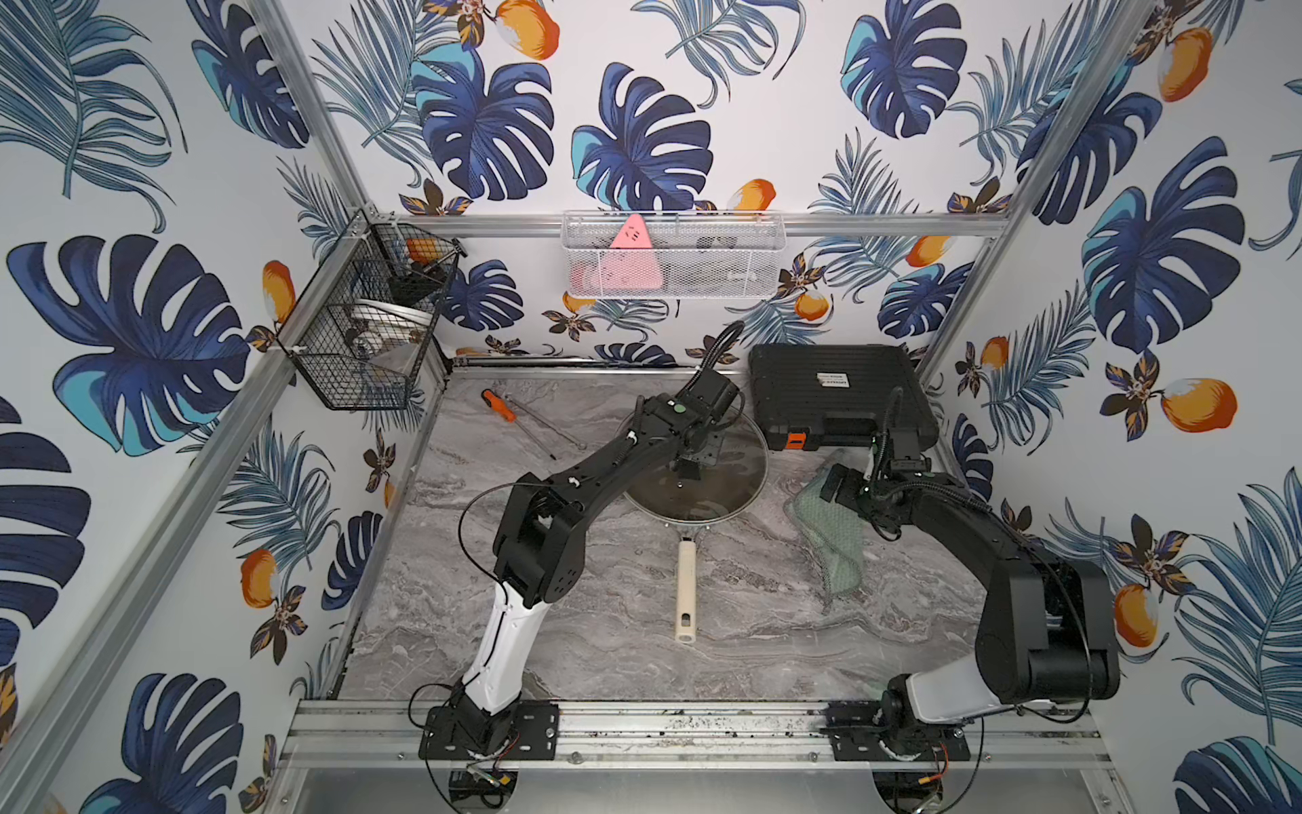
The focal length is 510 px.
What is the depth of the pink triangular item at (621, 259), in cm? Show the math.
Edge pixels: (621, 228), (621, 290)
Real size: about 10.7 cm
Apparent size = 290 - 228 = 62 px
Distance = focal length * real size / apparent size = 510 * 10.7 / 62 = 88.0 cm
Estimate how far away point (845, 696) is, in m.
0.798
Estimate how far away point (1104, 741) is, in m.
0.756
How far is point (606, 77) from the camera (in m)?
0.773
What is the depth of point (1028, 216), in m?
0.916
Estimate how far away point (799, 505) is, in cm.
99.7
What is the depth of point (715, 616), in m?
0.873
